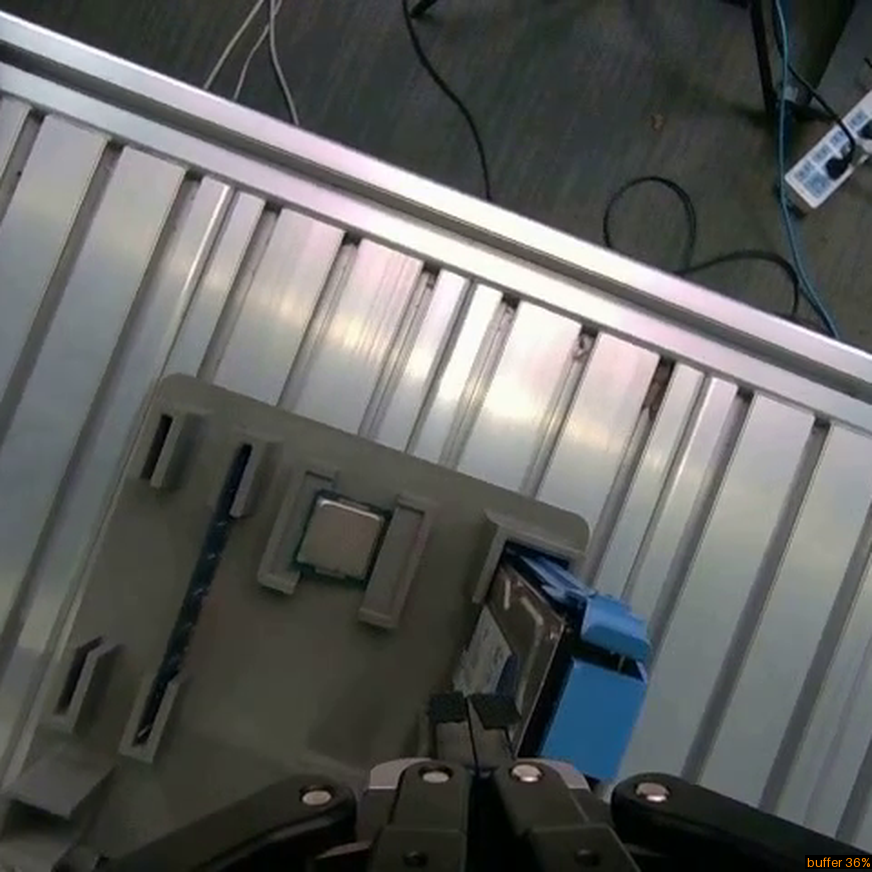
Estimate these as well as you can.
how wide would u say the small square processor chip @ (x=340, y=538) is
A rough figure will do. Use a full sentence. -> The real-world width of the small square processor chip @ (x=340, y=538) is close to 0.03m.
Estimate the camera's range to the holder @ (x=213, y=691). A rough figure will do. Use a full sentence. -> The camera is separated from the holder @ (x=213, y=691) by 0.32m.
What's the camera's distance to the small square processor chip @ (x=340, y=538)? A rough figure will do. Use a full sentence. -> Relative to the camera, the small square processor chip @ (x=340, y=538) sits at a depth of 0.32m.
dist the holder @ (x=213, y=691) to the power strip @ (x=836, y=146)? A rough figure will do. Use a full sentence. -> From the holder @ (x=213, y=691) to the power strip @ (x=836, y=146) it is 1.30m.
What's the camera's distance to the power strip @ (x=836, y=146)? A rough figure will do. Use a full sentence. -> The depth of the power strip @ (x=836, y=146) is 1.18m.
